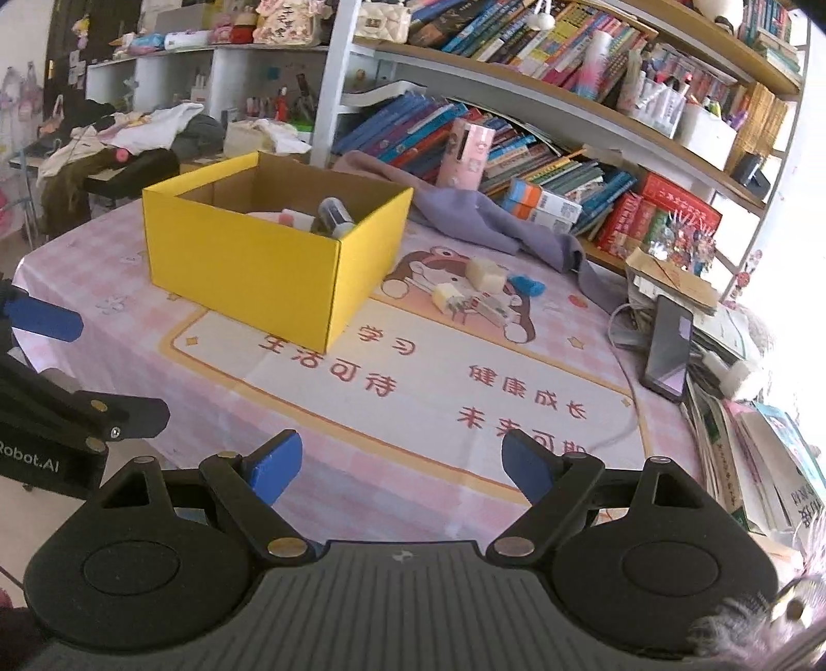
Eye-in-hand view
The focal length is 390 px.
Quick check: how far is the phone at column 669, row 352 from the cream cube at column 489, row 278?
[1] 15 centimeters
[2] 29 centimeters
2
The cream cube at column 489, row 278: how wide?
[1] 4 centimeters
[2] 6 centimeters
2
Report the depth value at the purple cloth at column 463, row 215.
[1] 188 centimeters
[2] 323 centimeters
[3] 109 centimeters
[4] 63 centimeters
4
